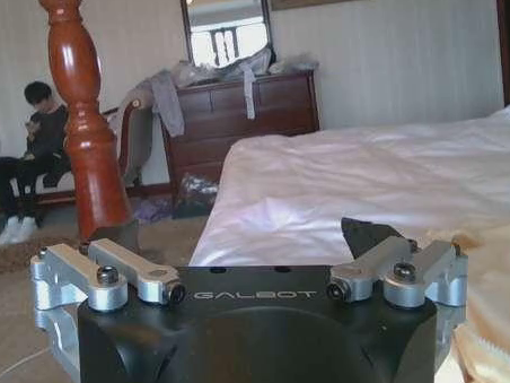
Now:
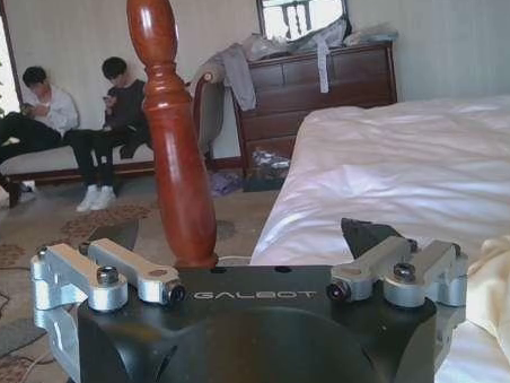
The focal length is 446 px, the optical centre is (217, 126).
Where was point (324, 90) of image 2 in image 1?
[250, 117]
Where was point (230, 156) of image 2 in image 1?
[160, 182]
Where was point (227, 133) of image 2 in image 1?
[156, 159]
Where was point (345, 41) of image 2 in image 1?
[270, 69]
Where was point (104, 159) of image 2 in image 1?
[27, 189]
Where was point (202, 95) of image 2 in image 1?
[130, 122]
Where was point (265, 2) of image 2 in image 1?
[194, 28]
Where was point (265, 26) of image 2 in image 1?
[193, 53]
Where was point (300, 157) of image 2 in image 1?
[226, 189]
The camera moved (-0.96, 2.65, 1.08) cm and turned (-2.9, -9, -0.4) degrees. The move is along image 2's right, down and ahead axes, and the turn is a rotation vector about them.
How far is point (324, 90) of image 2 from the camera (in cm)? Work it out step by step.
In image 1: (250, 117)
Lens distortion: small
Corrected for the turn = (250, 117) rotated by (2.9, 9, 0.4) degrees = (322, 94)
Parallax in y = 94 - 90 = 4 px, too small to triangulate
Depth by eye ≈ 316.8 cm
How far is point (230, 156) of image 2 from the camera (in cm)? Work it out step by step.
In image 1: (160, 182)
Lens distortion: small
Corrected for the turn = (160, 182) rotated by (2.9, 9, 0.4) degrees = (230, 159)
Parallax in y = 159 - 156 = 3 px, too small to triangulate
Depth by eye ≈ 392.8 cm
